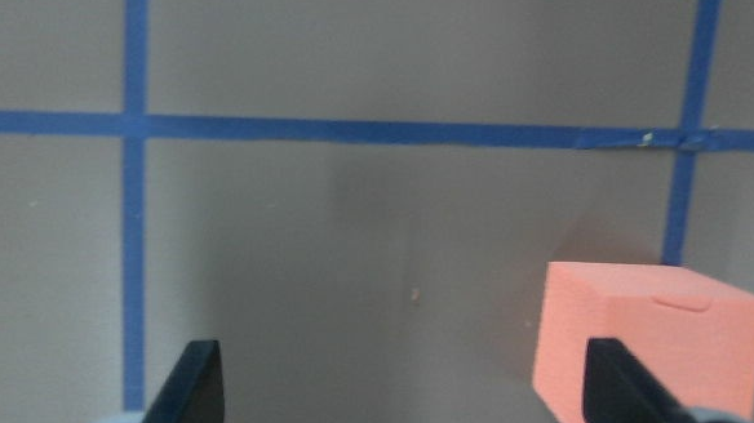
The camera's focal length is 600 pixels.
**fingertips to the orange block, forward component along the approach axis only? A rough figure will do.**
6 cm

**Looking at the image, is the orange block situated on the gripper's left or right?**
right

